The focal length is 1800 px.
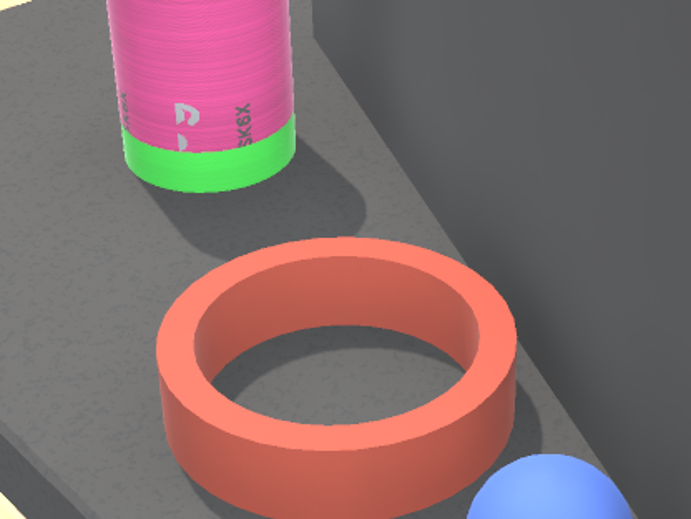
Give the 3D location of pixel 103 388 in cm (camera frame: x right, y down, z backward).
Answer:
(-6.7, 3.6, -50.2)

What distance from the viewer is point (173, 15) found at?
1.812ft

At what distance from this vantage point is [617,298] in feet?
1.43

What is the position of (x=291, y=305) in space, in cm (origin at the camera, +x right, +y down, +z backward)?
(-1.5, 1.3, -51.6)

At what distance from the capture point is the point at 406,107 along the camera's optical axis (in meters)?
0.58

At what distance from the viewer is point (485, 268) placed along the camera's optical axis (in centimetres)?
53.0

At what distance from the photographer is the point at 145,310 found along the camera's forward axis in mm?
533

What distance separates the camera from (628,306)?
43.0cm

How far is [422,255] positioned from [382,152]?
10.3cm

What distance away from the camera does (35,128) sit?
24.61 inches

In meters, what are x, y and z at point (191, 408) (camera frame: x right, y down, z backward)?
(-0.039, 0.037, -0.454)

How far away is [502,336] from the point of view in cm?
47.5

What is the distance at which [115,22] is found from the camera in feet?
1.87
